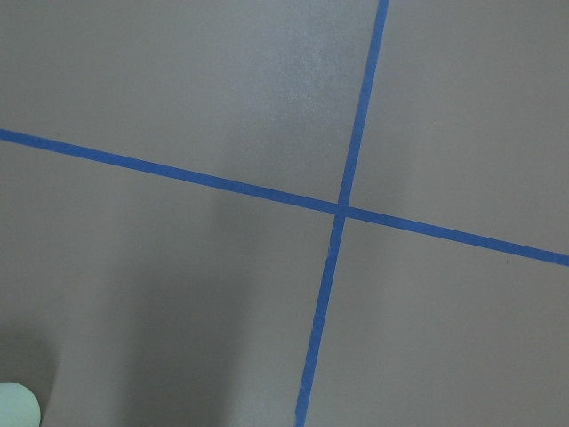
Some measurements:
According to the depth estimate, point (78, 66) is 38.7 cm from the camera.
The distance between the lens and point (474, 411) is 36.4 cm.
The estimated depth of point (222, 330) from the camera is 36.0 cm.
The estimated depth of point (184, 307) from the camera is 36.1 cm.
